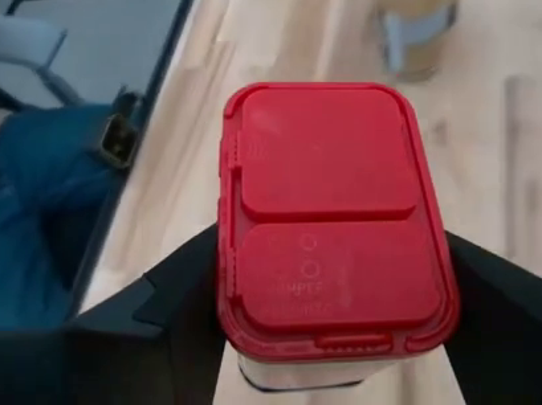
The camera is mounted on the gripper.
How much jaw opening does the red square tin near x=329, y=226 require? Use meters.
Roughly 0.046 m.
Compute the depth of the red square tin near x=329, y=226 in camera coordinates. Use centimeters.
Maybe 8.6 cm.
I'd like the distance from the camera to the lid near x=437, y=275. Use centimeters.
Roughly 8.4 cm from the viewpoint.
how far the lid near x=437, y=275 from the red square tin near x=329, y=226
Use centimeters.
Looks like 2.3 cm.
